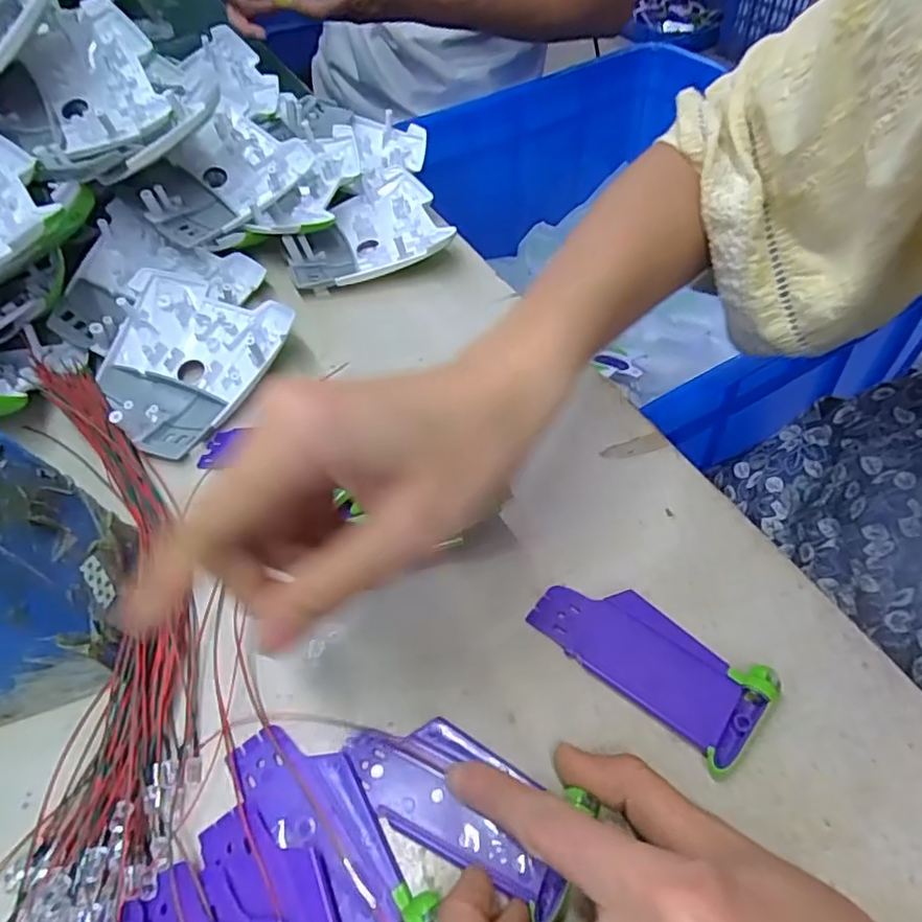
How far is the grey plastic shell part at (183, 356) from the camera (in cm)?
34.6
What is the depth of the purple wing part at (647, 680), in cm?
24.3
